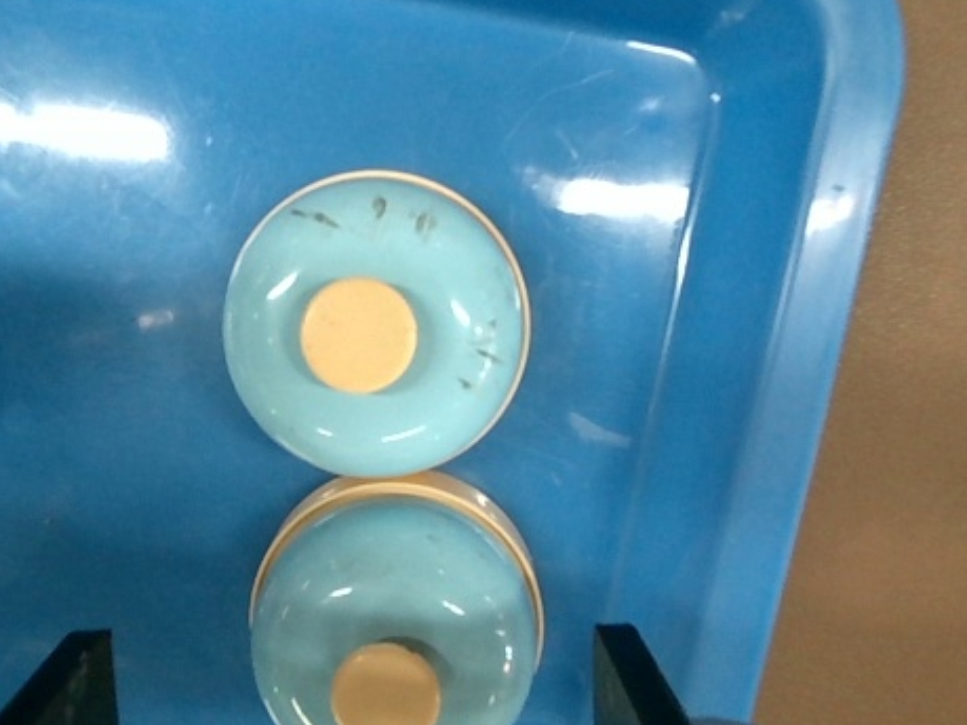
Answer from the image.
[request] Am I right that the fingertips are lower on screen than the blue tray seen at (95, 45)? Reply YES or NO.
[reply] YES.
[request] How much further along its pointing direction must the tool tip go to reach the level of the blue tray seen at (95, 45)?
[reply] It's 3.0 centimeters.
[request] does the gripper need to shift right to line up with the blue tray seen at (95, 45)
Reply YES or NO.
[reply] NO
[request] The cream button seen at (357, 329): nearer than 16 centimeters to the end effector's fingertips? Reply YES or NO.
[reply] YES
